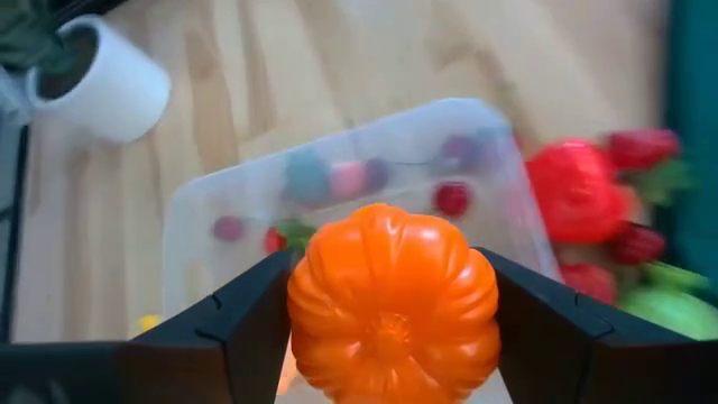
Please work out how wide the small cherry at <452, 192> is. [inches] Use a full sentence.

The small cherry at <452, 192> is roughly 0.9 inches across.

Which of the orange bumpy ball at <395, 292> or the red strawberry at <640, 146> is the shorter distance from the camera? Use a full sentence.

Of the two, the orange bumpy ball at <395, 292> and the red strawberry at <640, 146>, the one nearest the camera is the orange bumpy ball.

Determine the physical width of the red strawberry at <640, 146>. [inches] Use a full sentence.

The red strawberry at <640, 146> measures 0.9 inches across.

